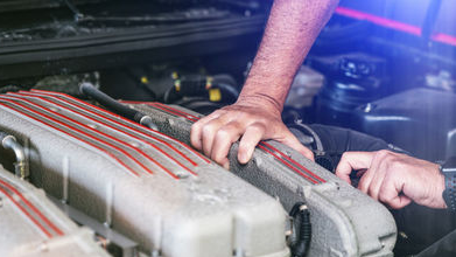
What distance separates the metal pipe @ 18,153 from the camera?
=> 1142 mm
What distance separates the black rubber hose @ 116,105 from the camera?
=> 1324 mm
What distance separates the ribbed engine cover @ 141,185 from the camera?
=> 1050 mm
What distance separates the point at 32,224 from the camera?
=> 1001 mm
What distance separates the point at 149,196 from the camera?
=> 1033 mm
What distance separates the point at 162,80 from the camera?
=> 1713 mm
